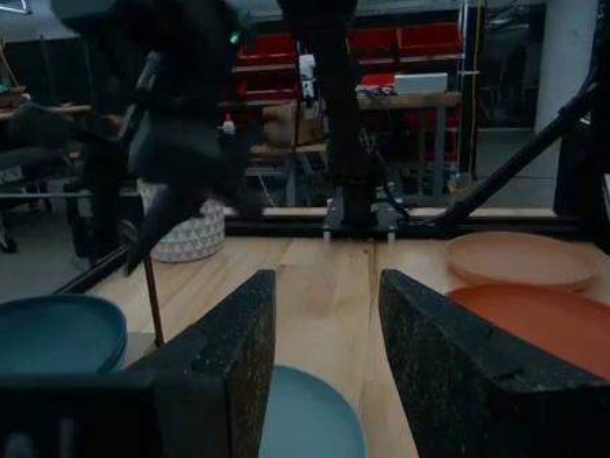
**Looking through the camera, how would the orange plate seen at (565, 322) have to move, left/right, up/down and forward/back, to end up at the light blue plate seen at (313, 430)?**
Left by 263 millimeters, down by 58 millimeters and back by 106 millimeters

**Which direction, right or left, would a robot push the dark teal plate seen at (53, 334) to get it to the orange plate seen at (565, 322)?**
Right

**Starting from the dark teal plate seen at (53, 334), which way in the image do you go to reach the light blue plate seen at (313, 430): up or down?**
Down

